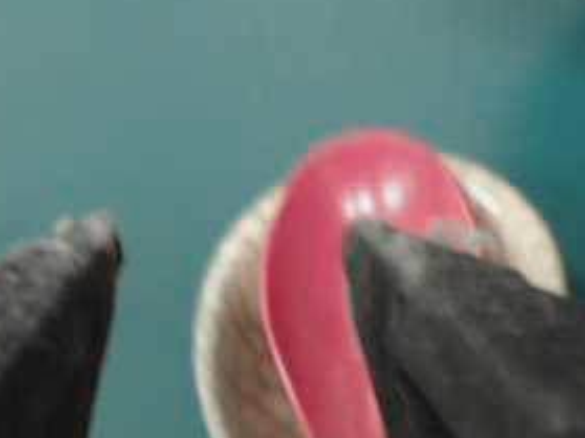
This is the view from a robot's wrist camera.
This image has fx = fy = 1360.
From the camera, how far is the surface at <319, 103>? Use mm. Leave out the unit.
343

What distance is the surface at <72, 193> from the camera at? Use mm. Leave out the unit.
336

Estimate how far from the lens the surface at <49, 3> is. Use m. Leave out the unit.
0.410

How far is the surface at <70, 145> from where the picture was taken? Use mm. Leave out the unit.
352

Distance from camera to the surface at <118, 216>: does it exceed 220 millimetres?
Yes

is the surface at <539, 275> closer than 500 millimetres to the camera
Yes

